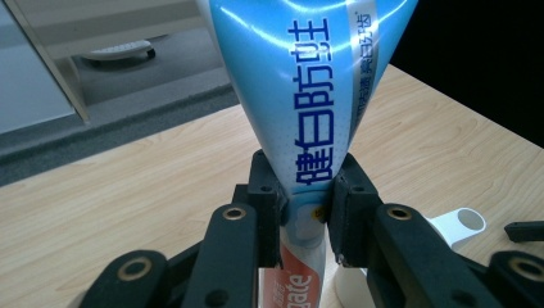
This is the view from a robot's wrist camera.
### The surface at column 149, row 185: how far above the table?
about 0.000 m

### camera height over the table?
about 0.298 m

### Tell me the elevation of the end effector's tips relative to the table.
about 0.210 m

